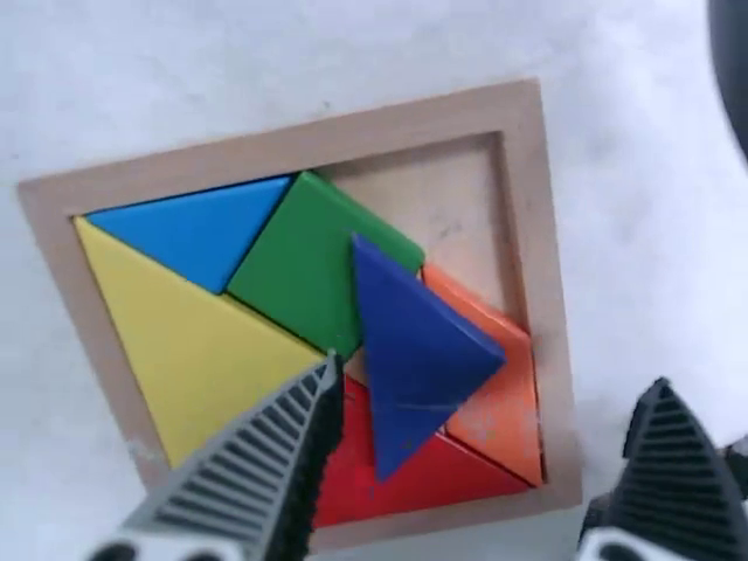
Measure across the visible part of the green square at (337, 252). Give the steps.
Physical span ≈ 3.6 cm
Opposite edges: (288, 330), (366, 209)
Span in the image = √((366 − 288)² + (330 − 209)²) = 144 px
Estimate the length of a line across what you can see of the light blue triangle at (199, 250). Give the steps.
Physical span ≈ 2.3 cm
Opposite edges: (189, 194), (207, 287)
Span in the image = √((207 − 189)² + (287 − 194)²) = 95 px
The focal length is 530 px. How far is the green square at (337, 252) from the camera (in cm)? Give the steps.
Distance = focal length × physical span ÷ span in the image = 530 × 3.6 ÷ 144 = 13.2 cm
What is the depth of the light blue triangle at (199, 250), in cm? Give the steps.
Distance = focal length × physical span ÷ span in the image = 530 × 2.3 ÷ 95 = 12.8 cm
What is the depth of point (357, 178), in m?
0.129
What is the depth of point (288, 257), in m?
0.127
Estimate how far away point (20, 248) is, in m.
0.133
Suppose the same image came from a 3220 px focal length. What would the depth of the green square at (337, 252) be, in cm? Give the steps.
Distance = focal length × physical span ÷ span in the image = 3220 × 3.6 ÷ 144 = 80.5 cm
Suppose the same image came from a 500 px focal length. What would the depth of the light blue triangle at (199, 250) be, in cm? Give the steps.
Distance = focal length × physical span ÷ span in the image = 500 × 2.3 ÷ 95 = 12.1 cm
